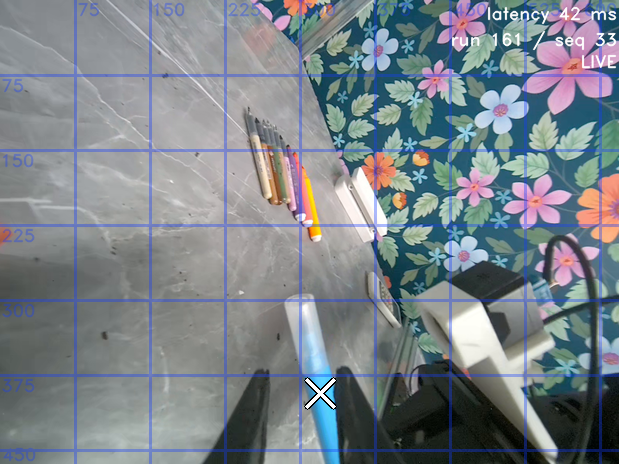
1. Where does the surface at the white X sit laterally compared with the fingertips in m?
0.01 m right, more or less.
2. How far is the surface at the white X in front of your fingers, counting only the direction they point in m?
0.02 m ahead.
